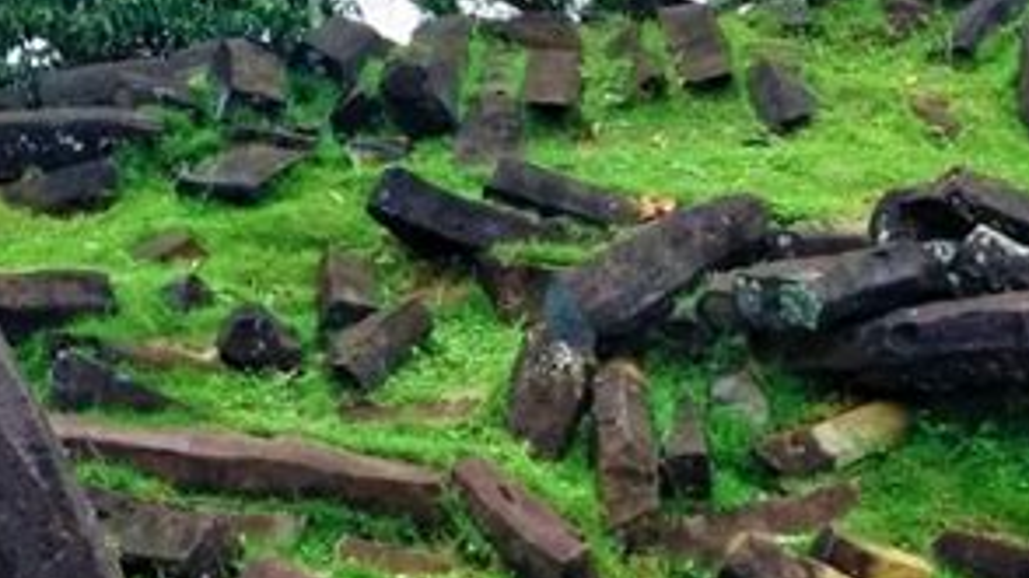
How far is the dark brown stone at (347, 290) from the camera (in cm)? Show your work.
Endpoints: (337, 247), (337, 332)
Real size ≈ 34.4 cm
Size in pixels = 332 - 247 = 85 px
Focal length ≈ 2000 px
Distance = focal length * real size / size in pixels = 2000 * 34.4 / 85 = 809.4 cm
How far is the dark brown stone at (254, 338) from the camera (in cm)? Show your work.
Endpoints: (215, 346), (302, 346)
Real size ≈ 32.3 cm
Size in pixels = 302 - 215 = 87 px
Distance = focal length * real size / size in pixels = 2000 * 32.3 / 87 = 742.5 cm
